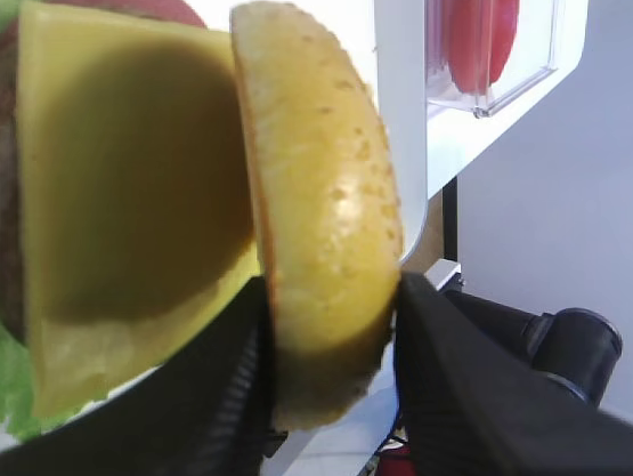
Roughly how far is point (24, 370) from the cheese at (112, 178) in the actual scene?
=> Straight line: 5.9 centimetres.
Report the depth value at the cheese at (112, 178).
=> About 12.6 centimetres.
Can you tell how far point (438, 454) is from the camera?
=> The camera is 8.5 centimetres from point (438, 454).
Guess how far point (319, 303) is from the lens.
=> I'd say 9.2 centimetres.
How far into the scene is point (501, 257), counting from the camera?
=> I'd estimate 253.7 centimetres.
